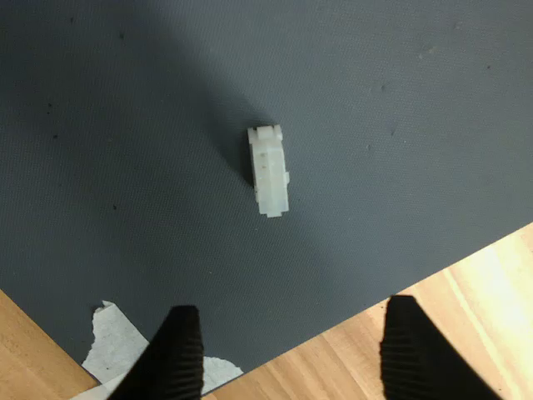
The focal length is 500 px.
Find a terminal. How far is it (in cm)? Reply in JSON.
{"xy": [268, 171], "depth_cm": 16.6}
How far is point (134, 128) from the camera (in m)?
0.175
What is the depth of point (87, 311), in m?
0.204
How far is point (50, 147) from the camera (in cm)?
17.7
